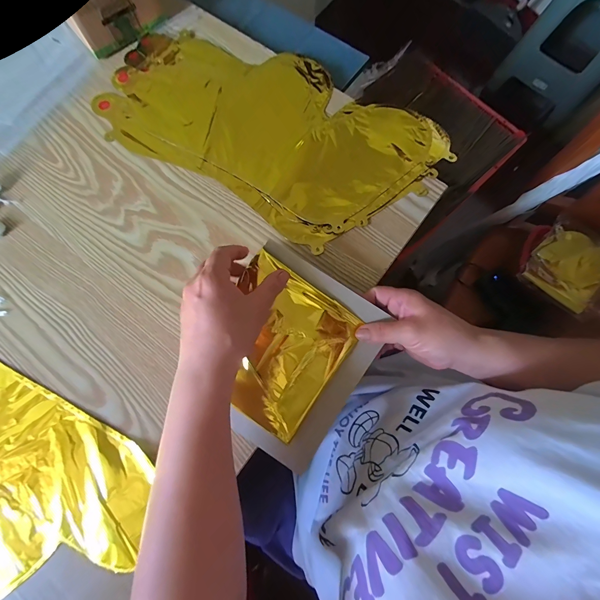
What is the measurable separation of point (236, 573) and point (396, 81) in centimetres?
97.8

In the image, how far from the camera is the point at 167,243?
0.363 metres

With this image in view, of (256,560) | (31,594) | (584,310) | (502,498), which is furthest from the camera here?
(584,310)

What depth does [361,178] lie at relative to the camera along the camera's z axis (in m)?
0.375

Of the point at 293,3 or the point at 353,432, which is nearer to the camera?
the point at 353,432

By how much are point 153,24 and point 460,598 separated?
71.3 cm

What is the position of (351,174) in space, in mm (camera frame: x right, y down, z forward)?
(67, -163, 377)

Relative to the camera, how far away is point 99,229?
1.217ft

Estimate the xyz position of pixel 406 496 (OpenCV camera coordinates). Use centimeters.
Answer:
(7.6, 14.0, 20.5)

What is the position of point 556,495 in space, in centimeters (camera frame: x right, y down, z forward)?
(14.3, 10.9, 16.1)

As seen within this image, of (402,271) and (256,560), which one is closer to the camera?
(256,560)

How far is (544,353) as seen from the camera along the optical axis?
0.901 feet

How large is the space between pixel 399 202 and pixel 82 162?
430 millimetres

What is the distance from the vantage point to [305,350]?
12.24 inches

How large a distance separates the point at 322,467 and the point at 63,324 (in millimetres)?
356

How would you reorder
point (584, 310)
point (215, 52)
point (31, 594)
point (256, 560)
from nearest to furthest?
point (31, 594)
point (215, 52)
point (256, 560)
point (584, 310)

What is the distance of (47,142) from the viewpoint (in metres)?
0.402

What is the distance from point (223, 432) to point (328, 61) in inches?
21.63

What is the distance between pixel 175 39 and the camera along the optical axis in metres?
0.438

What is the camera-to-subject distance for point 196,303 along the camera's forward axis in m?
0.243

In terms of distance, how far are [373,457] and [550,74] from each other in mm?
1796

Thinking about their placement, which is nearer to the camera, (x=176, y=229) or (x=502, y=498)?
(x=502, y=498)

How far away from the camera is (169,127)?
40.3cm
